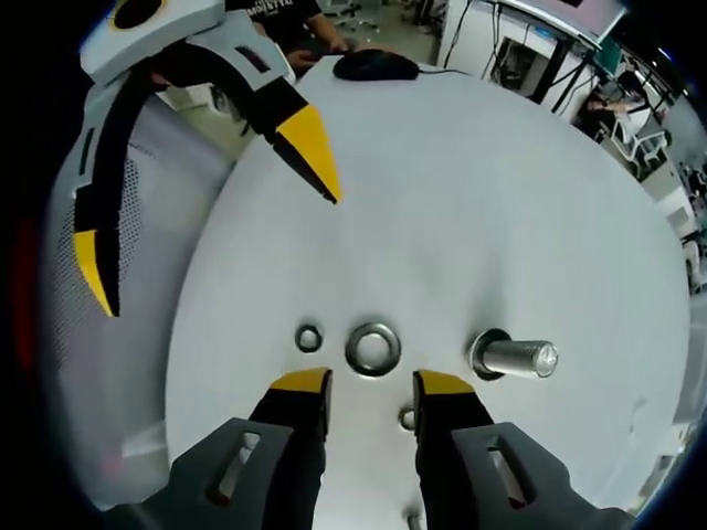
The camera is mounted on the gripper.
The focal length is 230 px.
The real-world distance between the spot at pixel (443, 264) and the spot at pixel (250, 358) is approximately 15.3 centimetres.
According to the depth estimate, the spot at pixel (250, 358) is 14.5 centimetres from the camera.
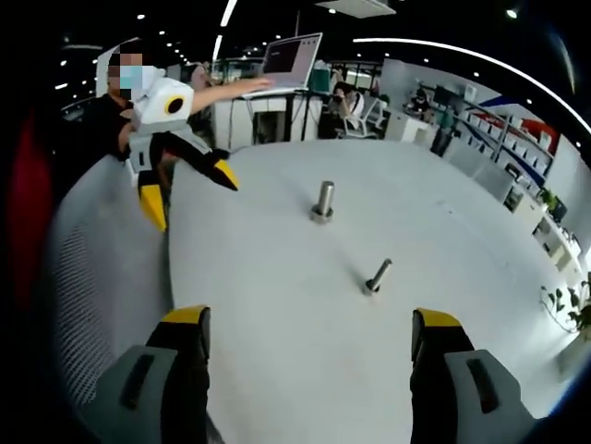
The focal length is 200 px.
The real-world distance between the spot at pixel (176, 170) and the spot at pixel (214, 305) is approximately 39.7 centimetres.
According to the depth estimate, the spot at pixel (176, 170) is 42.0 centimetres from the camera.
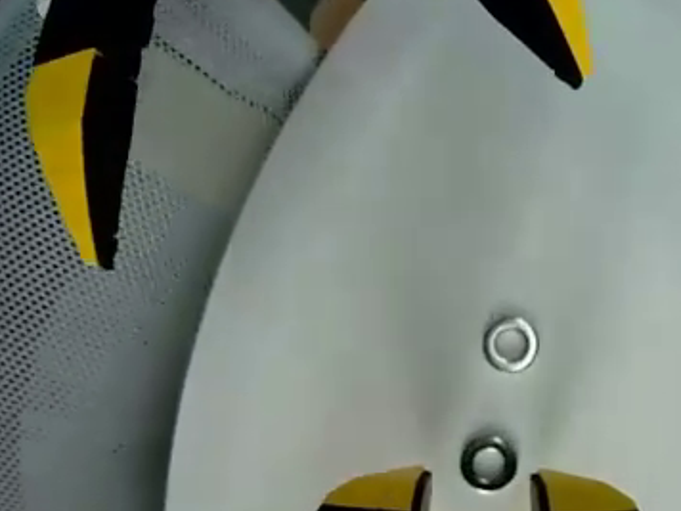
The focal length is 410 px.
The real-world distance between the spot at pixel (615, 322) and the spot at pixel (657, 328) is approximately 1.7 centimetres.
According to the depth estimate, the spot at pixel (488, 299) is 13.4 centimetres from the camera.
